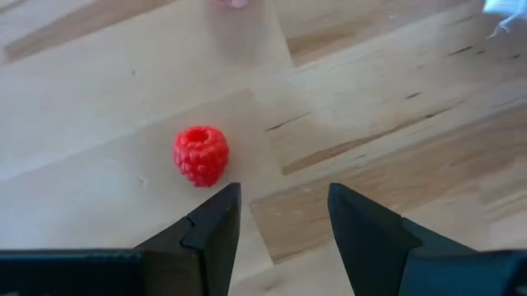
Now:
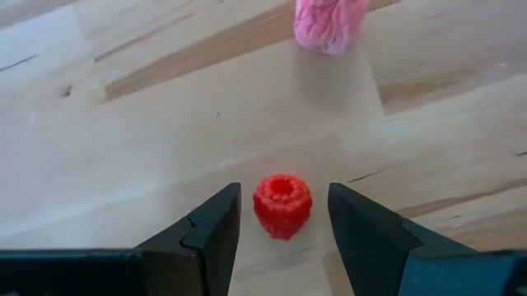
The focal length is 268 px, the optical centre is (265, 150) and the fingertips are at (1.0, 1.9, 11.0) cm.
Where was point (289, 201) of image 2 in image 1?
[203, 147]
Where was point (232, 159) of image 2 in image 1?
[153, 116]
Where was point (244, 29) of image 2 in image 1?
out of view
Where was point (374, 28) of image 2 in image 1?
out of view
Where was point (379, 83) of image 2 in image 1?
[287, 35]
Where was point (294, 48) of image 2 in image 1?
[202, 2]
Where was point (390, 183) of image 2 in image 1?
[303, 130]
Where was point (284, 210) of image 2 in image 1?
[198, 155]
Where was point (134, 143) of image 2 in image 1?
[49, 106]
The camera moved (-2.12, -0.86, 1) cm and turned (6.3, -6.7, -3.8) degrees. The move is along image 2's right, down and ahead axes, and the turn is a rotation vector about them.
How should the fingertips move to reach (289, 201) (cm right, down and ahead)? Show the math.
Match in image 1: (203, 147)
Lens distortion: small
Without the rotation = (203, 147) rotated by (-6.3, 6.7, 3.8) degrees = (234, 173)
Parallax in x = 234 - 289 = -55 px
Pixels from centre = 234 - 265 = -31 px
Depth = (focal length × move right - pixels from centre × move ahead) / parallax = (268 × (-2.12) - (-31) × 1) / (-55) = (-568.16 - (-31)) / (-55) = -537.16 / (-55) = 9.8 cm
Right of the camera = (x - centre x) × depth / focal length = (289 - 265) × 9.8 / 268 = 0.9 cm
Down from the camera = (y - centre y) × depth / focal length = (201 - 150) × 9.8 / 268 = 1.9 cm
From the fingertips = (right, down, depth) - fingertips = (0.9, 1.9, 9.8) - (1.0, 1.9, 11.0) = (-0.1, 0.0, -1.2) cm
Between the fingers? yes
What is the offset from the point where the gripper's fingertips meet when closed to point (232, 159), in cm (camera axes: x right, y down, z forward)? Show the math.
Match in image 1: (153, 116)
Lens distortion: small
Without the rotation = (153, 116) rotated by (-6.3, 6.7, 3.8) degrees = (190, 140)
Parallax in x = 190 - 232 = -42 px
Pixels from centre = 190 - 265 = -75 px
Depth = (focal length × move right - pixels from centre × move ahead) / parallax = (268 × (-2.12) - (-75) × 1) / (-42) = (-568.16 - (-75)) / (-42) = -493.16 / (-42) = 11.7 cm
Right of the camera = (x - centre x) × depth / focal length = (232 - 265) × 11.7 / 268 = -1.4 cm
Down from the camera = (y - centre y) × depth / focal length = (159 - 150) × 11.7 / 268 = 0.4 cm
From the fingertips = (right, down, depth) - fingertips = (-1.4, 0.4, 11.7) - (1.0, 1.9, 11.0) = (-2.4, -1.5, 0.7) cm
Between the fingers? maybe
